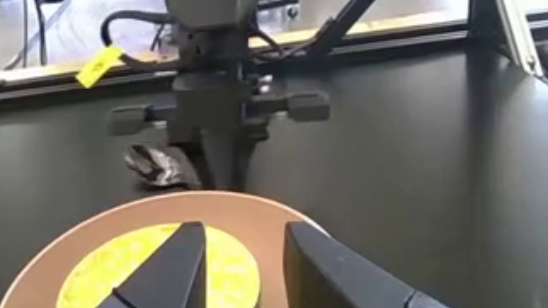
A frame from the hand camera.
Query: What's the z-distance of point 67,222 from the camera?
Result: Point 67,222 sits about 491 millimeters away.
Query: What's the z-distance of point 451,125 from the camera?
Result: Point 451,125 sits about 600 millimeters away.
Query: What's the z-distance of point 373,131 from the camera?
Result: Point 373,131 sits about 599 millimeters away.
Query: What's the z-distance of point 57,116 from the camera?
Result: Point 57,116 sits about 710 millimeters away.
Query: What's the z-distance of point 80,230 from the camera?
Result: Point 80,230 sits about 378 millimeters away.
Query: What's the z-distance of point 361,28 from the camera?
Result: Point 361,28 sits about 881 millimeters away.
